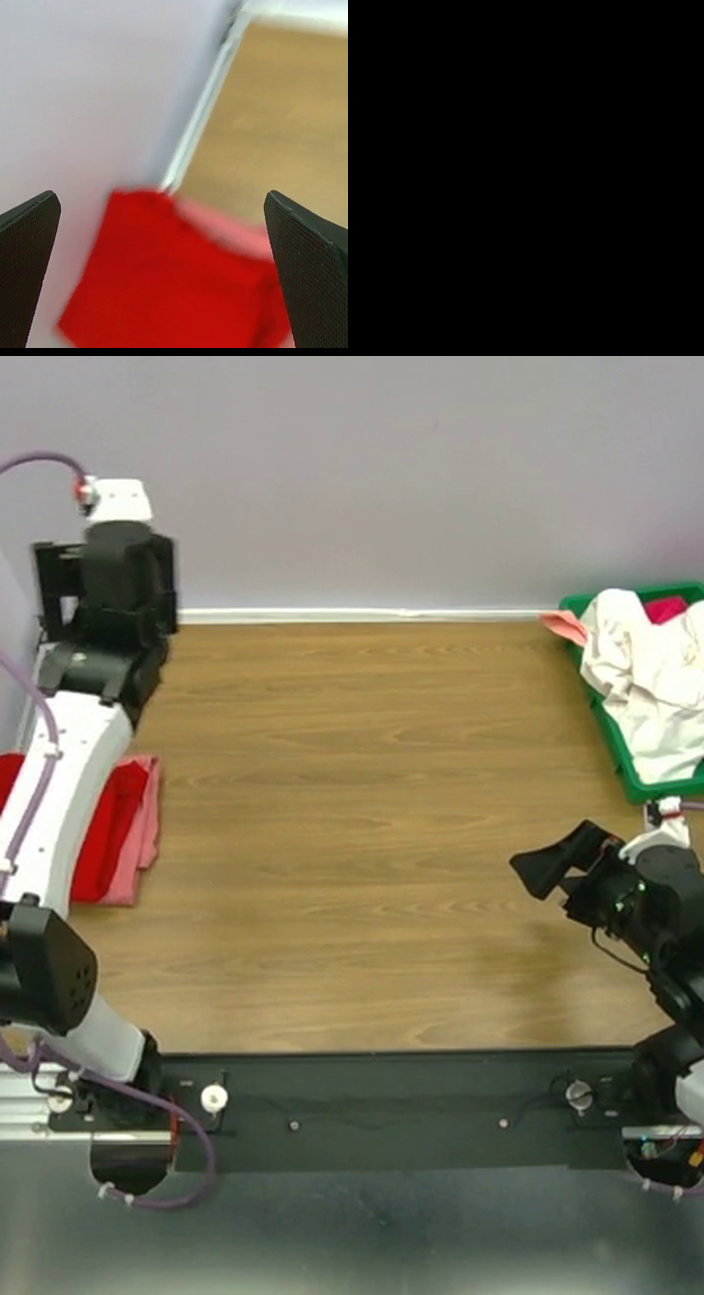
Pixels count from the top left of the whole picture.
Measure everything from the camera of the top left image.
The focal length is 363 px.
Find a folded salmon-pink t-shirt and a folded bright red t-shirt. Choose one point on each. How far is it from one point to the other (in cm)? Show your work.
Folded salmon-pink t-shirt: pixel (242, 237), depth ≈ 39.9 cm
Folded bright red t-shirt: pixel (173, 293), depth ≈ 39.0 cm
Difference in the image plane ≈ 9.6 cm
Depth difference = 39.9 − 39.0 = 0.9 cm
Distance = √(difference in the image plane² + depth difference²) = √(9.6² + 0.9²) = 9.6 cm
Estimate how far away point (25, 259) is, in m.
0.12
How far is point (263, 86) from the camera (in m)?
0.49
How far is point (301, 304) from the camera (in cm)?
10.8
